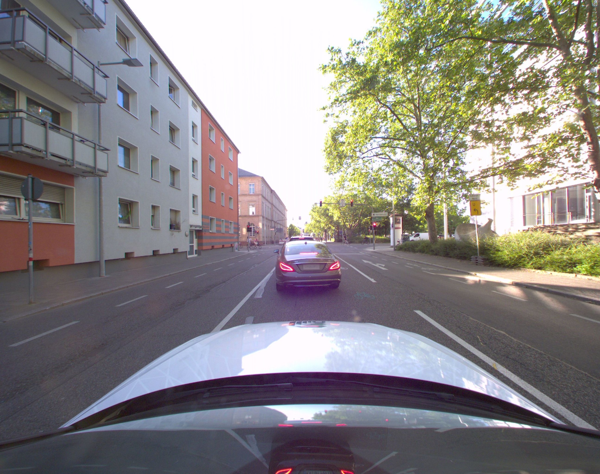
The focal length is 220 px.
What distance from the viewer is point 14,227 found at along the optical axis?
6539 mm

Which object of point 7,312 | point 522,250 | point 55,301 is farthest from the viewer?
point 522,250

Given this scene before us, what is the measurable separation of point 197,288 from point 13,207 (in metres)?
6.07

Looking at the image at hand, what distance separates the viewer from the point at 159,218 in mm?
13028

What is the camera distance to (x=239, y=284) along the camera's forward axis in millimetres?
7667

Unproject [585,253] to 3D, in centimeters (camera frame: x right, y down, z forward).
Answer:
(914, 56, 729)

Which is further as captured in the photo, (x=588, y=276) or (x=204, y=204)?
(x=204, y=204)

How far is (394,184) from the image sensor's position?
2014cm

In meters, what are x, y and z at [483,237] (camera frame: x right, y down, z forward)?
(9.81, 0.12, 12.28)

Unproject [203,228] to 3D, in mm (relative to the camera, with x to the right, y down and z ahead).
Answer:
(-8282, -549, 18408)

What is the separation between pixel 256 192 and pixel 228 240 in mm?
22557

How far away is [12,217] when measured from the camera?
267 inches

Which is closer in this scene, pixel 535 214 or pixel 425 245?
pixel 425 245

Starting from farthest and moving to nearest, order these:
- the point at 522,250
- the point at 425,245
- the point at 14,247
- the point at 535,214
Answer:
the point at 535,214, the point at 425,245, the point at 522,250, the point at 14,247

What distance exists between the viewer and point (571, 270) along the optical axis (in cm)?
754

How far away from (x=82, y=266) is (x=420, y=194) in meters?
19.2

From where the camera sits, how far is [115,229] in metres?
9.99

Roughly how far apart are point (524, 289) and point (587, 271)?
2.61 meters

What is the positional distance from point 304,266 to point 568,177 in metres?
9.71

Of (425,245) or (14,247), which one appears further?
(425,245)

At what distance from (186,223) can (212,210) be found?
4626 millimetres

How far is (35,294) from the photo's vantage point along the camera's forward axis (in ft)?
20.9

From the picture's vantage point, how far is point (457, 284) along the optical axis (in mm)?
7179
